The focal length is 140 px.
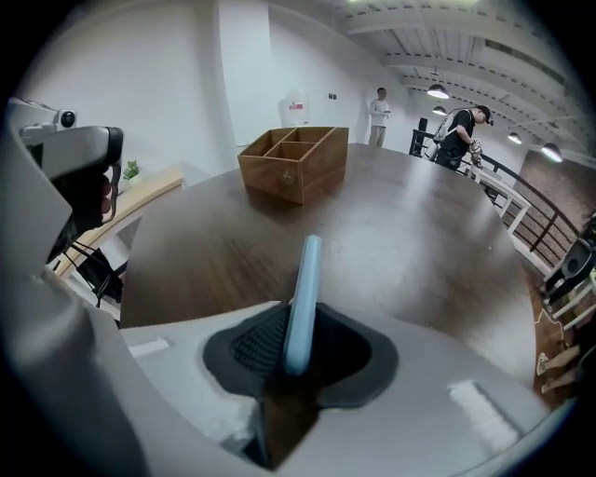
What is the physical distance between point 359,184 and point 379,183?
0.053 meters

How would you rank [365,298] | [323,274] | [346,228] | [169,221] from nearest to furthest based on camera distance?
[365,298] < [323,274] < [346,228] < [169,221]

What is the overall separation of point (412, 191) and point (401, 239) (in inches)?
7.61

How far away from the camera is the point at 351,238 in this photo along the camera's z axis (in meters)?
0.166

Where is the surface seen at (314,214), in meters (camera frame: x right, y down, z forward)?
(0.021, -0.031, 0.205)

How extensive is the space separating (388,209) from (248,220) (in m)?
0.228

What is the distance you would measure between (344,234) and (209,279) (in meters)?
0.166

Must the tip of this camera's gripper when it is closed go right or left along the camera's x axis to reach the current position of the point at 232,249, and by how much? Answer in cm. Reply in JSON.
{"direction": "left", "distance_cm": 7.6}

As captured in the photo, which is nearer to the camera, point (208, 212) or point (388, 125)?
point (208, 212)

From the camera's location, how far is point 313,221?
19.4 cm

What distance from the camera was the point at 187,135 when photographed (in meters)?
0.958

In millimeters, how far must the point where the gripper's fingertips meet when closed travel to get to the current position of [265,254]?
65

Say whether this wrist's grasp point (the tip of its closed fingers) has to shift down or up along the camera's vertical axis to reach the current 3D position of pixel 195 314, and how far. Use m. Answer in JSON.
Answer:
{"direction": "down", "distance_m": 0.022}

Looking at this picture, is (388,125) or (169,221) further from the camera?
(388,125)

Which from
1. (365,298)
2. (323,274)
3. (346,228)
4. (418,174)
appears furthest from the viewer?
(418,174)

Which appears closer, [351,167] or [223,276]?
[223,276]

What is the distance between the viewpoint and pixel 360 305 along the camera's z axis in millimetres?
107

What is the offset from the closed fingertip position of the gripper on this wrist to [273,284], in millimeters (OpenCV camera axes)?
(-18, -7, 21)

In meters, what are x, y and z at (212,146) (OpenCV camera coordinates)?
(-0.908, -0.928, 1.185)

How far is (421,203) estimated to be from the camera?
0.226m

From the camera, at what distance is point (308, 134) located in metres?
0.245

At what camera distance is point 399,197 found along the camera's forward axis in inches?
9.45

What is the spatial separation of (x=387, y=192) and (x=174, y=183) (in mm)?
775

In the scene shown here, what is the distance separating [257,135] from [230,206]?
1.422 m

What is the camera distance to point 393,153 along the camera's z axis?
60.0 centimetres

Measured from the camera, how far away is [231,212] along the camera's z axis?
0.729ft

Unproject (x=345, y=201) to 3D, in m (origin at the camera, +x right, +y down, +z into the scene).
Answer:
(0.077, -0.058, 0.230)
